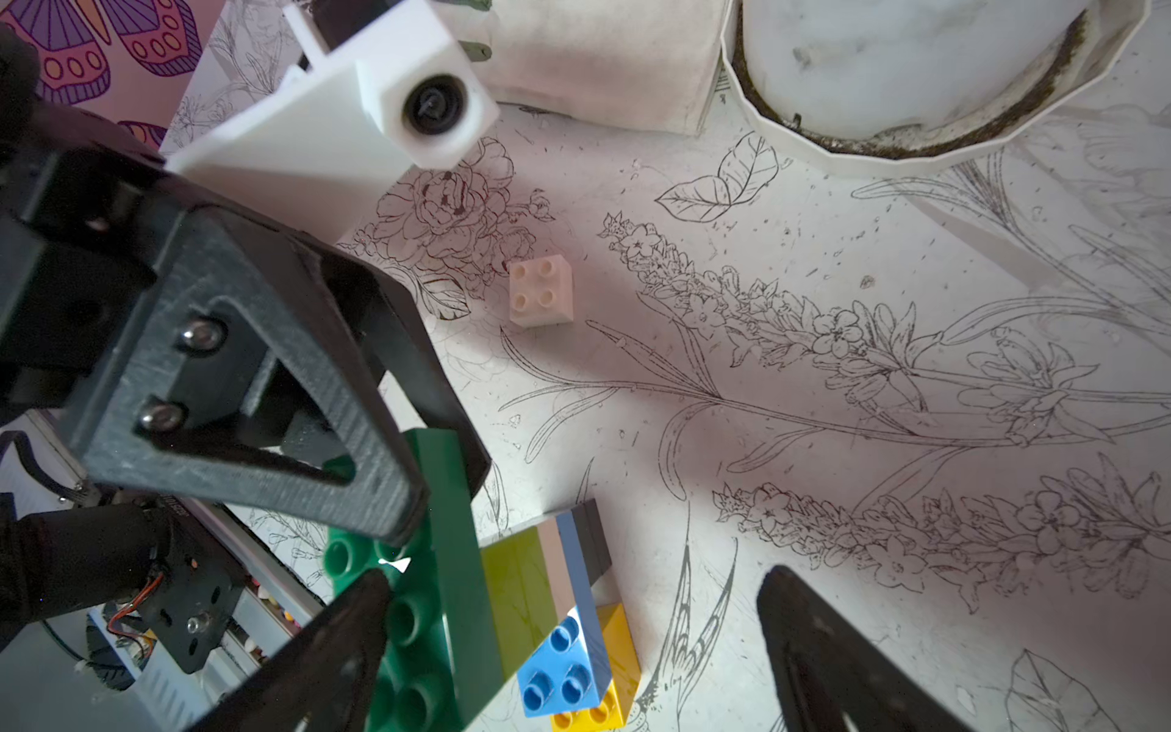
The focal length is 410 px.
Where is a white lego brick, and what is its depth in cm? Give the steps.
Pixel: (538, 278)
Edge pixels: (509, 293), (572, 288)
Span in the image = sqrt((572 - 509)^2 + (293 - 288)^2) = 63 px
Real span: about 3.6 cm
Distance from the camera = focal length * real span / span in the image = 410 * 3.6 / 63 = 23.4 cm
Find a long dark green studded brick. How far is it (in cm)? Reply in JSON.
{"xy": [436, 684], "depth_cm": 8.9}
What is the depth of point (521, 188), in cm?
26.7
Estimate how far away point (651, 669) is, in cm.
19.9
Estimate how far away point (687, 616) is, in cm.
19.8
